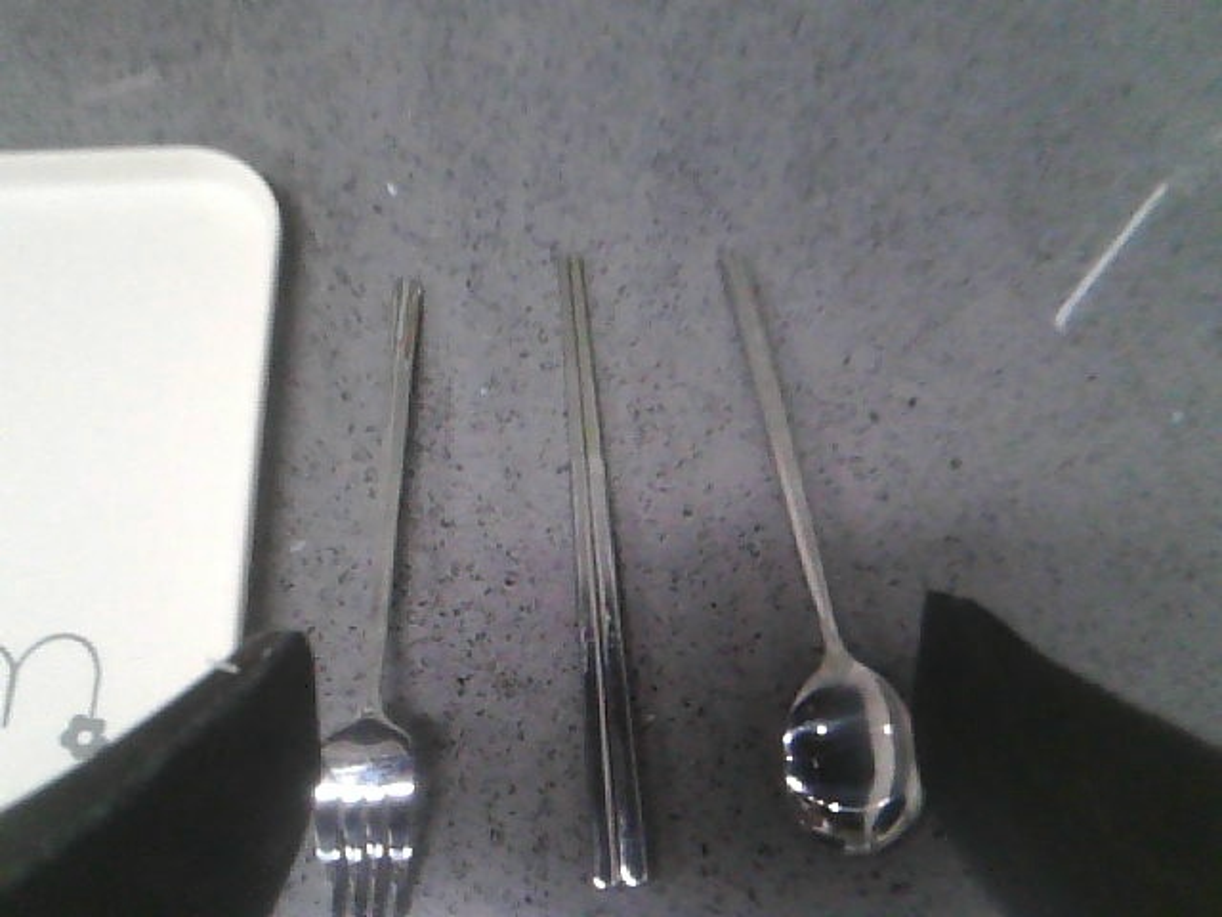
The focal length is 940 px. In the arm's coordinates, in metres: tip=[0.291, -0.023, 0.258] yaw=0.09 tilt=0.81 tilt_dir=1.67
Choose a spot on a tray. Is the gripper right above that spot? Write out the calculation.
Tray: pixel (115, 440)
Spot straight below the gripper: (633, 800)
Offset right in the picture: about -0.151 m
Offset up in the picture: about 0.101 m
Picture right, in the arm's axes = (cos(yaw), sin(yaw)) = (cos(0.09), sin(0.09)) = (0.996, 0.090)
Picture up, in the arm's axes = (-sin(yaw), cos(yaw)) = (-0.090, 0.996)
Move = offset right * picture right + offset up * picture up = -0.151 * (0.996, 0.090) + 0.101 * (-0.090, 0.996) = (-0.159, 0.087) m
Target = tip + move = (0.291, -0.023) + (-0.159, 0.087) = (0.132, 0.064) m
Length of the move = sqrt((-0.159)^2 + 0.087^2) = 0.181 m
Lined up (within 0.02 m)? 0.181 >= 0.02, so no
